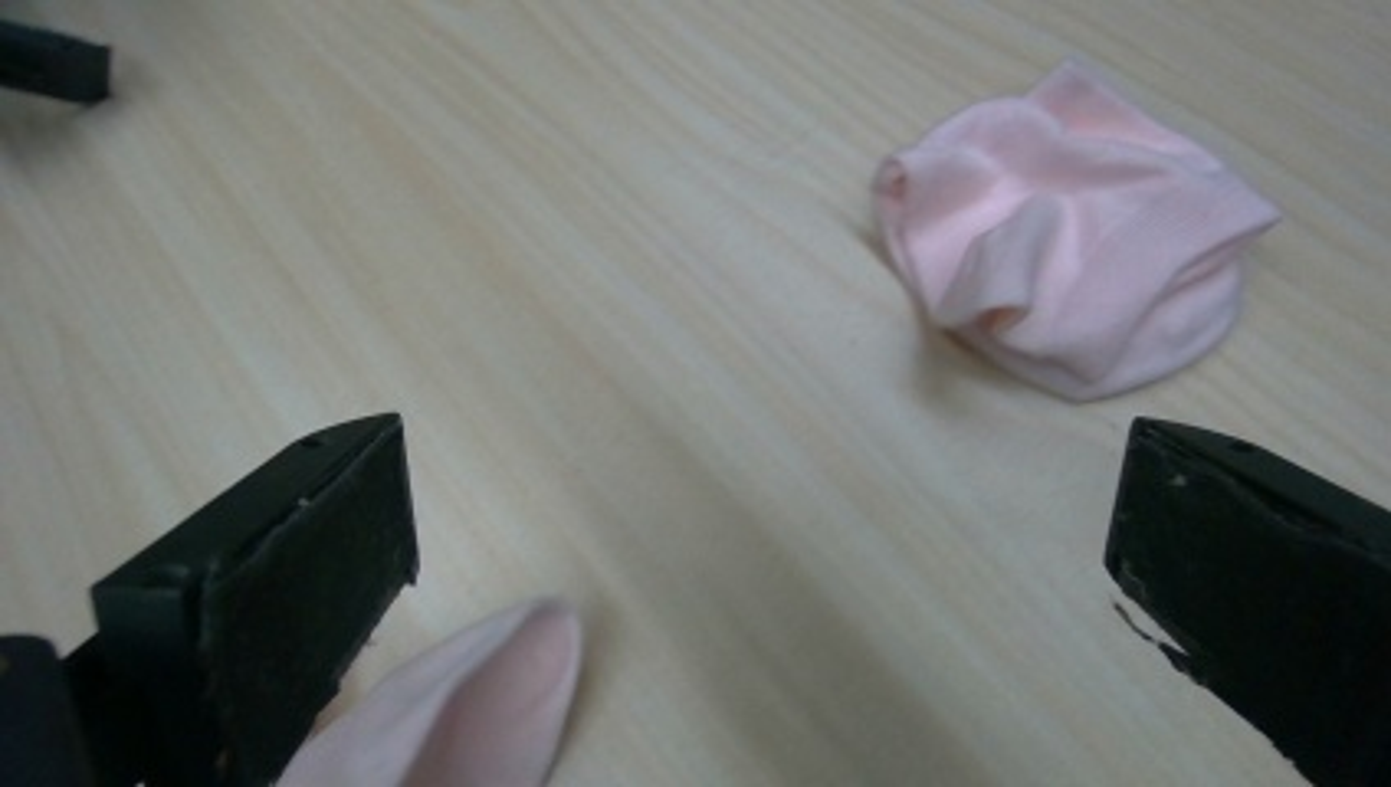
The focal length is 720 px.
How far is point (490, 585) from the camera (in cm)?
18.4
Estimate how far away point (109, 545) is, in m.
0.20
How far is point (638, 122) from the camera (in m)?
0.23
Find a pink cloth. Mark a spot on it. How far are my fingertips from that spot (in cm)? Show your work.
Where the fingertips would meet: at (750, 434), depth ≈ 11.2 cm
Pink cloth: at (1071, 221), depth ≈ 18.1 cm
Forward = object depth - fingertip depth = 18.1 - 11.2 = 6.9 cm
Right of the fingertips ≈ 8.7 cm
Down from the fingertips ≈ -5.0 cm
Total distance = √(forward² + right² + down²) = √(6.9² + 8.7² + (-5.0)²) = 12.2 cm
